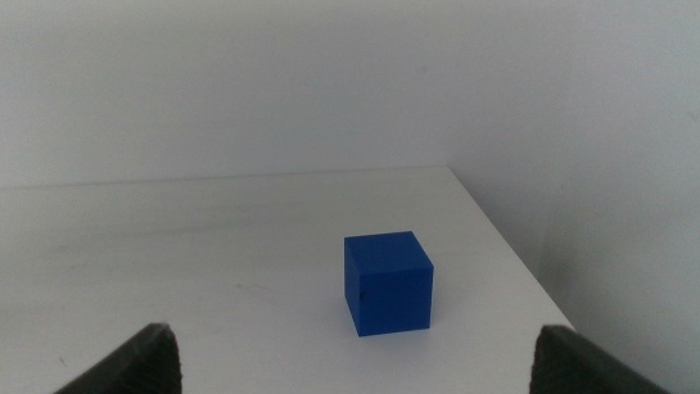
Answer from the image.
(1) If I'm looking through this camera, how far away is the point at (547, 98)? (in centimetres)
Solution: From the viewpoint of this photo, the point at (547, 98) is 67.3 cm away.
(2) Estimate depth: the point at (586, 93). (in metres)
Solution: The point at (586, 93) is at a depth of 0.638 m.
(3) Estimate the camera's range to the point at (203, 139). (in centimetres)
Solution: The estimated depth of the point at (203, 139) from the camera is 63.1 cm.
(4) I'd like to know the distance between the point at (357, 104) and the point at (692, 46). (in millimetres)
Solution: The actual distance between the point at (357, 104) and the point at (692, 46) is close to 311 mm.
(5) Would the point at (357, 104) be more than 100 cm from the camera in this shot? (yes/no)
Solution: no
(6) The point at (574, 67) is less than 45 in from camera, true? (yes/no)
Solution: yes
